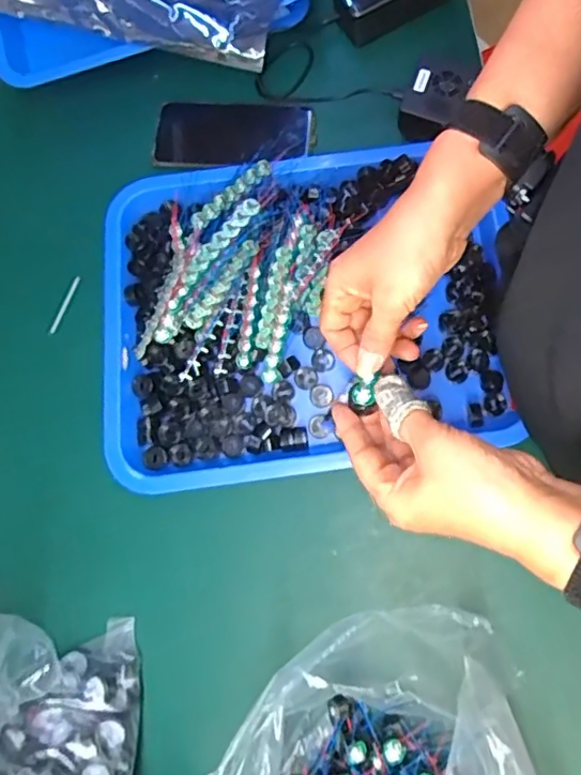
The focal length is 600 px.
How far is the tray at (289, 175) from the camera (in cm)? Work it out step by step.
Opposite edges: (103, 433), (527, 433)
Real size: about 39.0 cm
Apparent size = 527 - 103 = 424 px
Distance from the camera = focal length * real size / apparent size = 600 * 39.0 / 424 = 55.2 cm
